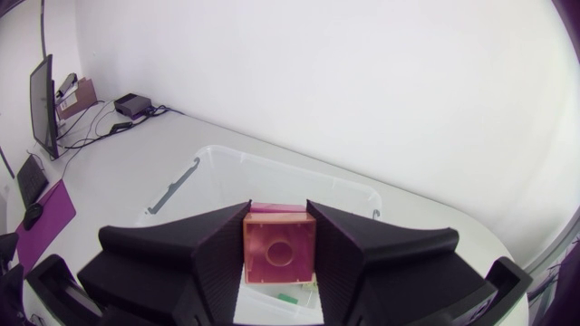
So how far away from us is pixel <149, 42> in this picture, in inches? 26.2 in
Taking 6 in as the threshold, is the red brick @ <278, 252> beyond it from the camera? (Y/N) N
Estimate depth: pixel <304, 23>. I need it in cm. 41.4 cm
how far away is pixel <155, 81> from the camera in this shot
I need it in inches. 30.4 in
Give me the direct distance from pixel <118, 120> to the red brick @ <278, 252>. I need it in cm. 100.3 cm
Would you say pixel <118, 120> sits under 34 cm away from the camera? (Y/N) N
